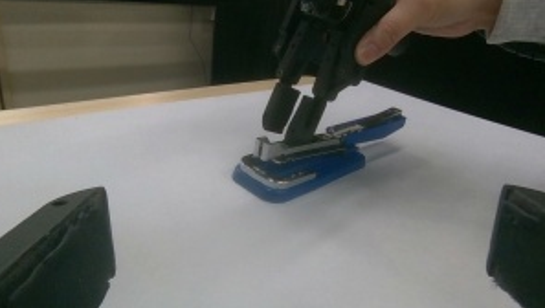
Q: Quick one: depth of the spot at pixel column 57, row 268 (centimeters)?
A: About 6.7 centimeters
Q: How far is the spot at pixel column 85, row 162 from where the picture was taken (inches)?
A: About 12.6 inches
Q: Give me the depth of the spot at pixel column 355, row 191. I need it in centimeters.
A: About 34.7 centimeters
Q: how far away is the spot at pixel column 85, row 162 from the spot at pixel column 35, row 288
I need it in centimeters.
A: About 28.5 centimeters
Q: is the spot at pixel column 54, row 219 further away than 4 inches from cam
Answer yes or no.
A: No
